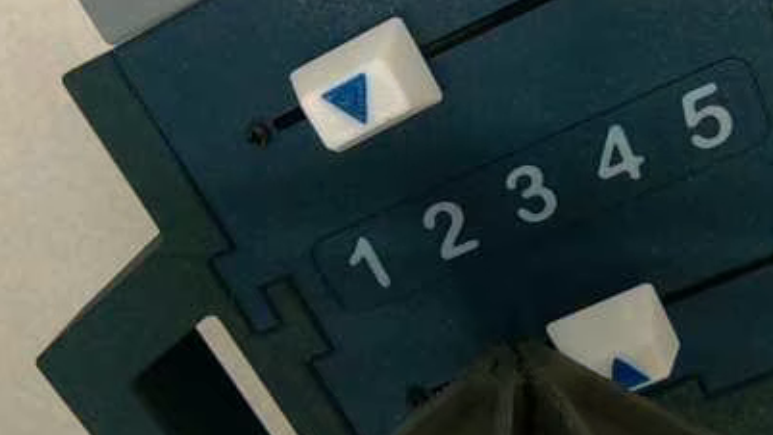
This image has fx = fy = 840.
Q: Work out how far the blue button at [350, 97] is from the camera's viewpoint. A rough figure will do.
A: Approximately 0.12 meters.
